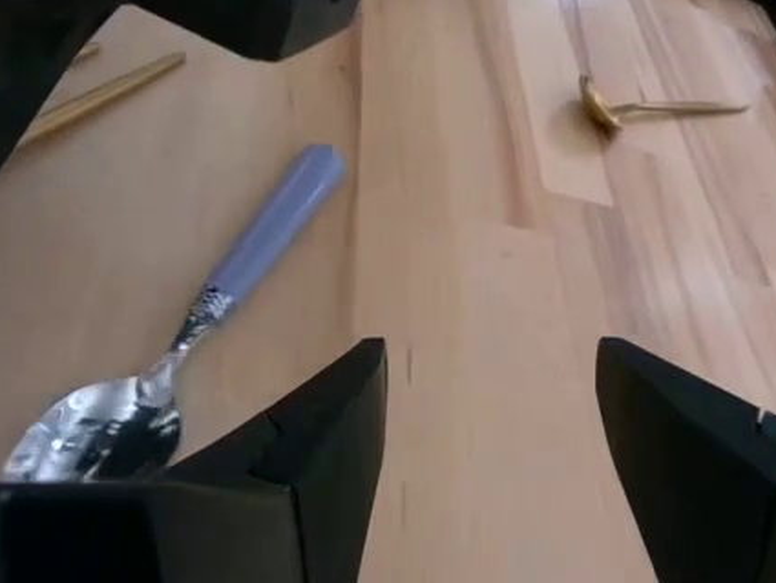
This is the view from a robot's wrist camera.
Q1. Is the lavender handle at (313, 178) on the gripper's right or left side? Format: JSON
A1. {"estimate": "left"}

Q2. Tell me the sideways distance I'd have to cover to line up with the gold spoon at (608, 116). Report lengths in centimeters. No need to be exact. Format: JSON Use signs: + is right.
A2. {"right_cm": 8}

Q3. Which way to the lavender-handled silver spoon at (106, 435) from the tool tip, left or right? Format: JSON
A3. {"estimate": "left"}

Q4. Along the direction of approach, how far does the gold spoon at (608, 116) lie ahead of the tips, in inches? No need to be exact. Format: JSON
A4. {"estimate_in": 9}

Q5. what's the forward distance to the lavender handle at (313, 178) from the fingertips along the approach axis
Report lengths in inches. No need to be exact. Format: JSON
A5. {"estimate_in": 5}

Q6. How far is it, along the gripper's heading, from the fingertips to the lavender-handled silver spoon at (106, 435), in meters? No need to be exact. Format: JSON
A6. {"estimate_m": 0.03}

